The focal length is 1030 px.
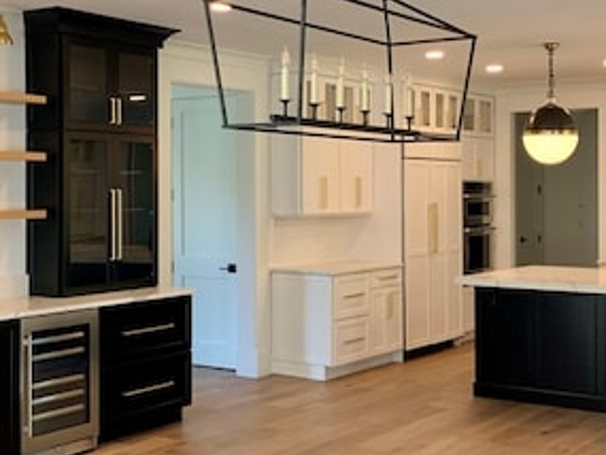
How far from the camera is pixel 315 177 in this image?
819 centimetres

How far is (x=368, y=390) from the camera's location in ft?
25.0

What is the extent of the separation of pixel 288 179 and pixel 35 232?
101 inches

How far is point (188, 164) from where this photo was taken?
27.4 ft

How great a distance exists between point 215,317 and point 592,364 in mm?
2940

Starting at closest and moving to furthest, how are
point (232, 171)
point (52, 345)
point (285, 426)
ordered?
point (52, 345)
point (285, 426)
point (232, 171)

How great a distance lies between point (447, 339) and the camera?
31.5 ft

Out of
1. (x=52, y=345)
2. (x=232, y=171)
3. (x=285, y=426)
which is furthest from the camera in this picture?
(x=232, y=171)

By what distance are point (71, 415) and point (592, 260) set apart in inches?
270

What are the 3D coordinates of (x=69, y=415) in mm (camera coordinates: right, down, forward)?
(-1284, 1030, 5606)

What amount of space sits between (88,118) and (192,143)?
2.29 m

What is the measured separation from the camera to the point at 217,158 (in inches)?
322

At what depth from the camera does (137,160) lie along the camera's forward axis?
6469mm

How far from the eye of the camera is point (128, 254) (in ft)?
21.0

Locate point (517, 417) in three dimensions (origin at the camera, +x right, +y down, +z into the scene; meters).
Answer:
(1.37, 1.22, 6.75)

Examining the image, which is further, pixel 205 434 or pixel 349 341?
pixel 349 341

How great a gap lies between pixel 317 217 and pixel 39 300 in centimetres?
334

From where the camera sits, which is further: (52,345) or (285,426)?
(285,426)

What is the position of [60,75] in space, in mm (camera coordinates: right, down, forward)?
(-1410, -883, 5871)

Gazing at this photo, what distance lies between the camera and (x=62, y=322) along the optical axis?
552 cm

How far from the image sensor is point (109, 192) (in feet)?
20.5

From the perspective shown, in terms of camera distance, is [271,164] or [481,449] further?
[271,164]

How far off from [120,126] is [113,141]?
11cm
